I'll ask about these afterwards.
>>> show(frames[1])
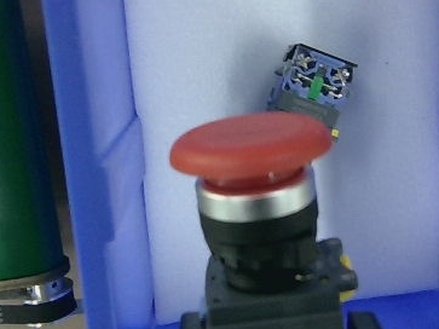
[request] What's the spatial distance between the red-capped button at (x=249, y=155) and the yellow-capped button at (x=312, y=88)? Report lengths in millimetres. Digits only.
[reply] 146
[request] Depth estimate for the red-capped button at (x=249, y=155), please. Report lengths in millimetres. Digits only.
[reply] 145
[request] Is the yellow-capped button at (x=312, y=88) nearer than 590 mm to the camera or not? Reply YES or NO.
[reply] YES
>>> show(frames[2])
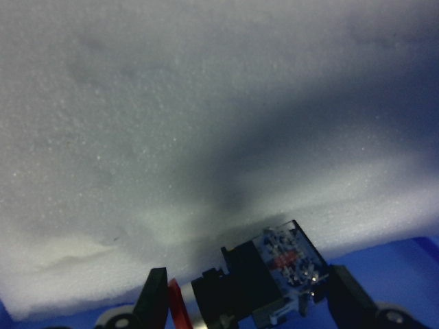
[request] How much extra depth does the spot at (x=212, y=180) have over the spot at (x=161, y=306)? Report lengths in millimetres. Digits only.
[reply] 32
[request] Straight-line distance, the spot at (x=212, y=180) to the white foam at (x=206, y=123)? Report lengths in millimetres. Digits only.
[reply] 32
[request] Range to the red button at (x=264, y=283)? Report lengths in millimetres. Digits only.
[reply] 151
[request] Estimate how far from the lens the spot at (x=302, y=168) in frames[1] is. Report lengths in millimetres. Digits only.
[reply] 155
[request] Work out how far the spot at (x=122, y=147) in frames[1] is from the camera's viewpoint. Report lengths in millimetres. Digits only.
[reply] 248
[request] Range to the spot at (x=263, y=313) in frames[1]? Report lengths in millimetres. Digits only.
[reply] 147
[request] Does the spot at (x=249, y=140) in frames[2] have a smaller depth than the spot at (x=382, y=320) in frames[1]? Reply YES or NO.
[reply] YES
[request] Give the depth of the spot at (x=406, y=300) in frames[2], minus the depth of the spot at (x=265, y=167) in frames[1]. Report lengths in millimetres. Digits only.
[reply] 29
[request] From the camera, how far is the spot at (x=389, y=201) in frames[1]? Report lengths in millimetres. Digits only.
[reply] 329
